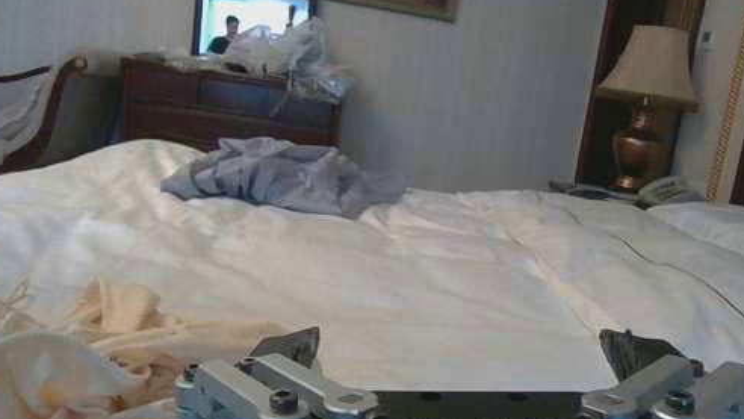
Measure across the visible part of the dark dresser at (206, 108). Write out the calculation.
Actual size ≈ 113.9 cm
Opposite edges: (124, 98), (338, 126)
Apparent size = √((338 − 124)² + (126 − 98)²) = 216 px
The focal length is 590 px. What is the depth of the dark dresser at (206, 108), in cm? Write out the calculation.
Depth = focal length × actual size ÷ apparent size = 590 × 113.9 ÷ 216 = 311.1 cm
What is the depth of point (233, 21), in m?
3.539
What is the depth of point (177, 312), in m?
0.660
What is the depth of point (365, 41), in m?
3.692
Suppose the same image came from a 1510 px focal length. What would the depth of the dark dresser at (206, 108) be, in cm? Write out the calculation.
Depth = focal length × actual size ÷ apparent size = 1510 × 113.9 ÷ 216 = 796.2 cm
